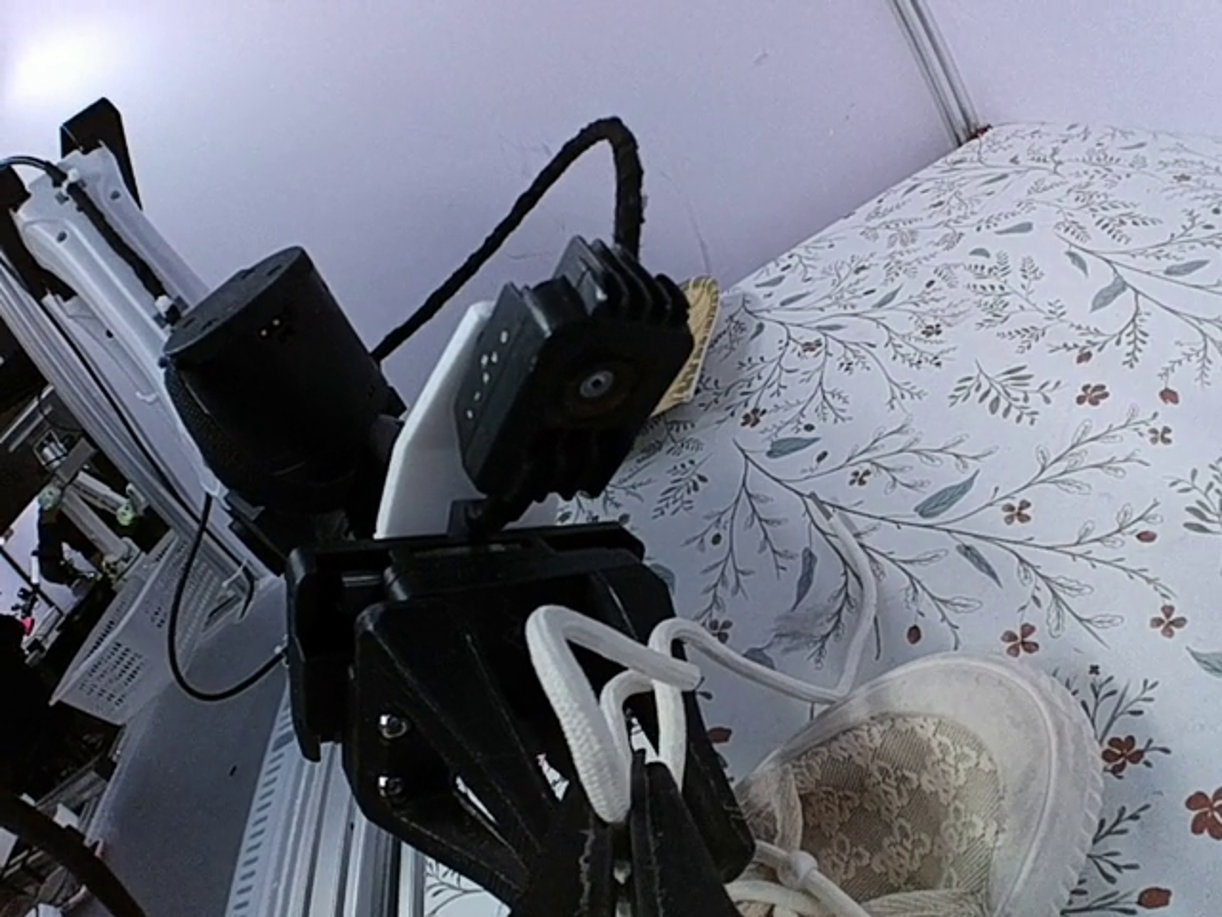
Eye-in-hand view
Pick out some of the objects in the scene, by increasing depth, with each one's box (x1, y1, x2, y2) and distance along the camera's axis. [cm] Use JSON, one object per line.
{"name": "white lace shoe", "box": [739, 655, 1104, 917], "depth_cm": 13.3}
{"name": "white plastic basket", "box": [53, 533, 239, 724], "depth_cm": 62.3}

